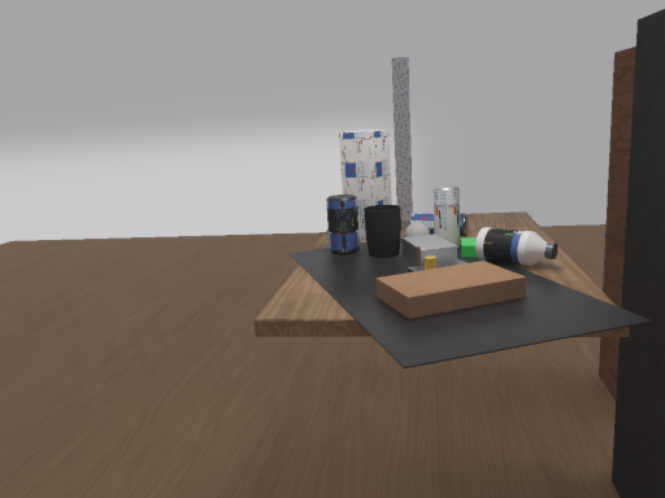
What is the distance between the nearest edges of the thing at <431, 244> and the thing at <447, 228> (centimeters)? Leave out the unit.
1.3
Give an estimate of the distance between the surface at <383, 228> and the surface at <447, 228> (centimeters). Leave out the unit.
13.7
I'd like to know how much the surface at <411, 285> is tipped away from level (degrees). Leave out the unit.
0
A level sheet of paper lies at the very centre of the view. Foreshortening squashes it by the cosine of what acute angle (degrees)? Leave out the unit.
77
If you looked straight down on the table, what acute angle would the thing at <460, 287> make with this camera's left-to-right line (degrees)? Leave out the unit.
19
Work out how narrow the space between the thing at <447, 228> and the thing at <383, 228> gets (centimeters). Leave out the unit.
7.2
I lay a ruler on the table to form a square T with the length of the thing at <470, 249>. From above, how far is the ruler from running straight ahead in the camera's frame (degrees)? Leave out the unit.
79
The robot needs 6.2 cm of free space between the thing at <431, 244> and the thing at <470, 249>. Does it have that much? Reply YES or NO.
NO
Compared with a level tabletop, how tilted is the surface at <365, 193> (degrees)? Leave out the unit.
90
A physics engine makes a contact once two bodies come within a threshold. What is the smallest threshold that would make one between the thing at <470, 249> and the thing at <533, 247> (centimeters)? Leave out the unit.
1.7
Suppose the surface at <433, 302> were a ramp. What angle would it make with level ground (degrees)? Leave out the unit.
90
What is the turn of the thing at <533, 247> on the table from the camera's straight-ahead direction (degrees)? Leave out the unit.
49
